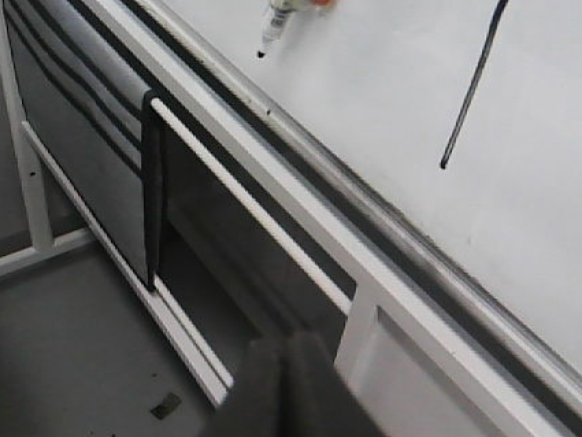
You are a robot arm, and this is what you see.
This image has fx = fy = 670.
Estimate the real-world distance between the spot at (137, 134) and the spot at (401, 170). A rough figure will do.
approx. 380 mm
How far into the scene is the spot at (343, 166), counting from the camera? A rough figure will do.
approx. 416 mm
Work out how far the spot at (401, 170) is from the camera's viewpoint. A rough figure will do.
approx. 371 mm
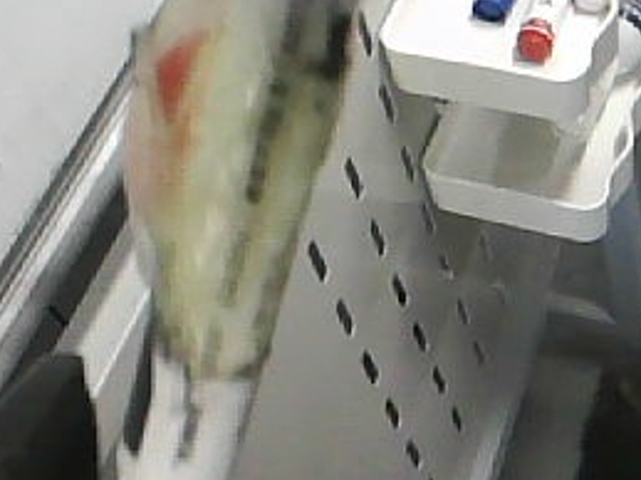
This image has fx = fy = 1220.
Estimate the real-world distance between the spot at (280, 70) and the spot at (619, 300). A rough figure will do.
approx. 956 mm
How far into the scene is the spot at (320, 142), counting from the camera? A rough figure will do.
approx. 128 mm
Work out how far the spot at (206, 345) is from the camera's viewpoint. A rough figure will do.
approx. 136 mm
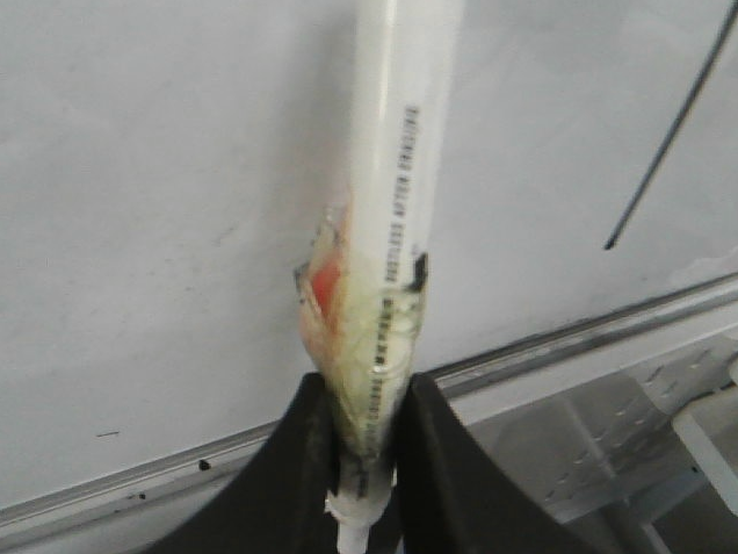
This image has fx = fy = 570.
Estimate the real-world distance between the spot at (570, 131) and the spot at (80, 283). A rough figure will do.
approx. 119 mm
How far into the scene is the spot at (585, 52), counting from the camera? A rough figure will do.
approx. 125 mm
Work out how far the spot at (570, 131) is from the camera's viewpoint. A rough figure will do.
approx. 143 mm
